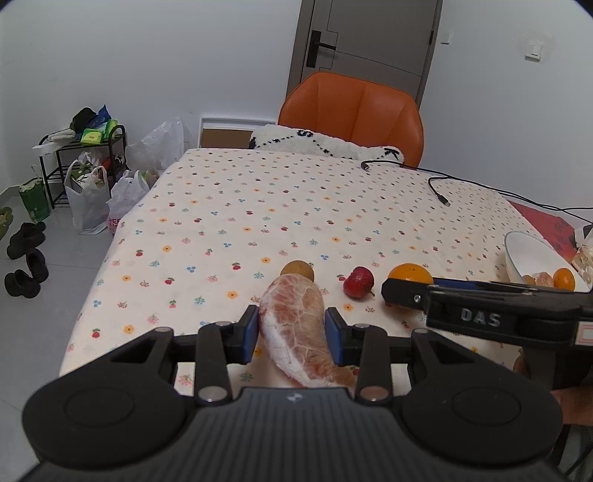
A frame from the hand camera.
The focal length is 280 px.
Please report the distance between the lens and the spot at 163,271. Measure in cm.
20.9cm
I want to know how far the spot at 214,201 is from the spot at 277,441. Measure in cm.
29.2cm
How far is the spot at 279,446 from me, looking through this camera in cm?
4.3cm
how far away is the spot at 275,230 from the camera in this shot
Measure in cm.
27.7cm
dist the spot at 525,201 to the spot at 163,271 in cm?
88.9cm
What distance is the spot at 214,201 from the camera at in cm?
30.7cm
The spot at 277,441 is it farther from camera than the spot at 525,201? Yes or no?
no
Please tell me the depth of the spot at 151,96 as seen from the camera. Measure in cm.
132.0cm
